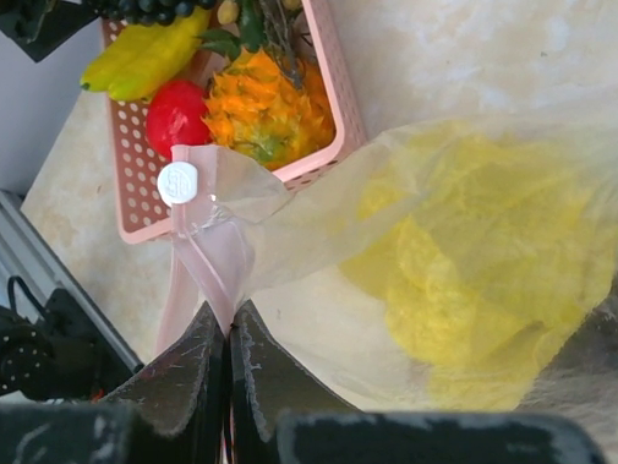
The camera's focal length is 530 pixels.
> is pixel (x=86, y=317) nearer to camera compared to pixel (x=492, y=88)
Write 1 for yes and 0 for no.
0
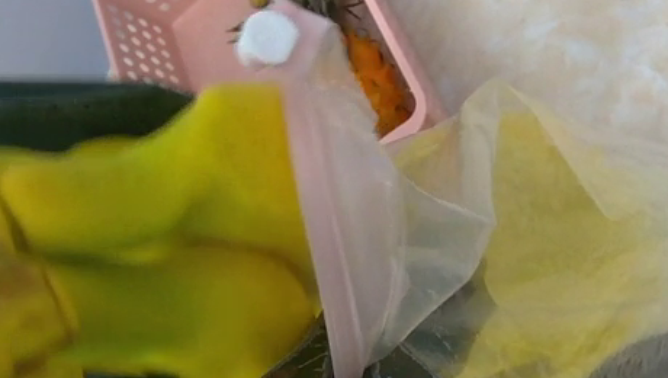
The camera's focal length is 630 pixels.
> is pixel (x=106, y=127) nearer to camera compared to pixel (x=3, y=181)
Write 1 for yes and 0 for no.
0
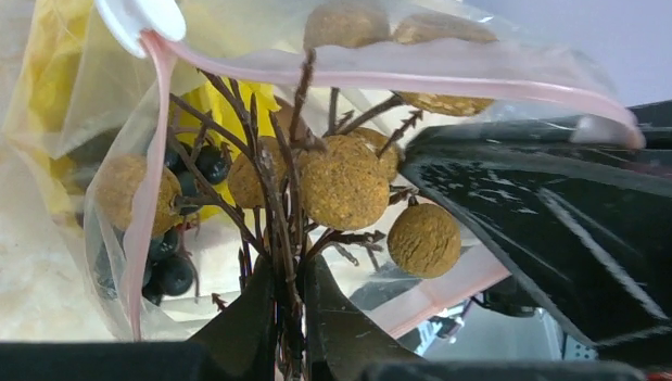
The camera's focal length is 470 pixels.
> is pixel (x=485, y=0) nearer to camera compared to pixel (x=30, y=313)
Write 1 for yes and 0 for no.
0
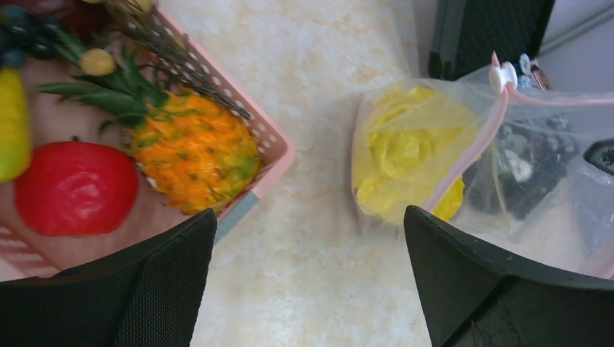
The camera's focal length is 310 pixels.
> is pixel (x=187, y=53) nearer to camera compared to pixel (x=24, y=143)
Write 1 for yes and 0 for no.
0
